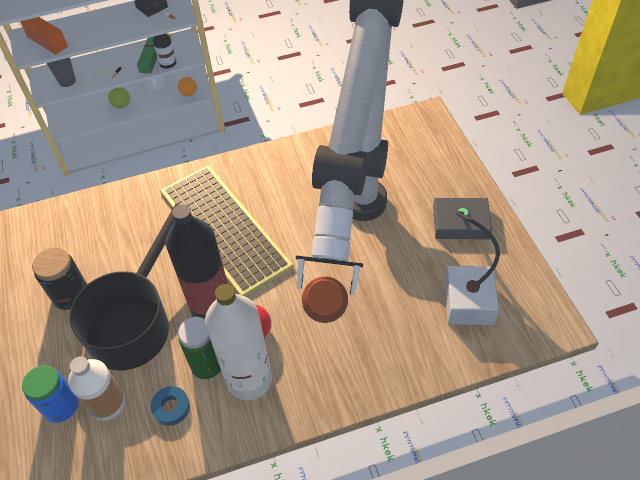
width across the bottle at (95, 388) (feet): 0.2
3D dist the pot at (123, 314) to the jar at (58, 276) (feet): 0.5
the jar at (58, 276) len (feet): 0.4
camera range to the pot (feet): 4.6
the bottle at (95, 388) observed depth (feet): 3.9
